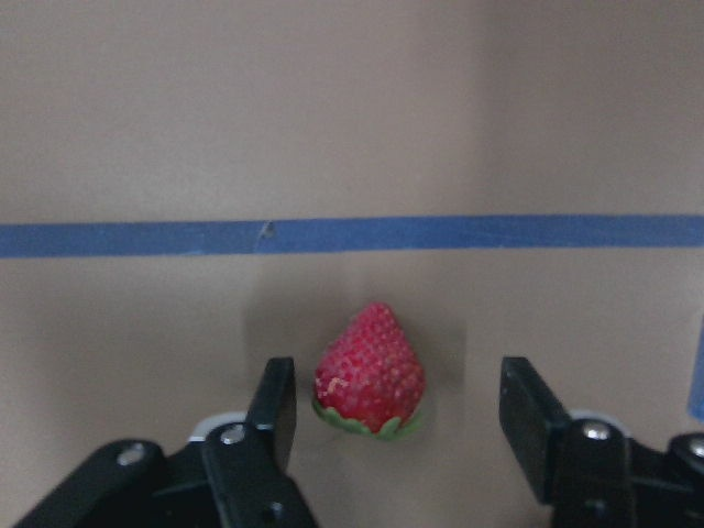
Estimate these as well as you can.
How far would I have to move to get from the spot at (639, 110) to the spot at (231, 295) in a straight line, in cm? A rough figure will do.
That's roughly 13cm.

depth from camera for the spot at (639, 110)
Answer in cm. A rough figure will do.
Somewhere near 14cm.

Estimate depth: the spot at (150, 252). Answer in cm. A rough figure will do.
The spot at (150, 252) sits about 15cm away.

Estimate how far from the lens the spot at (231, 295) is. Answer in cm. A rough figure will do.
15cm, roughly.

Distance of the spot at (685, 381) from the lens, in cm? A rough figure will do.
Roughly 17cm.

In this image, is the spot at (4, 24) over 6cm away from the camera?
Yes.

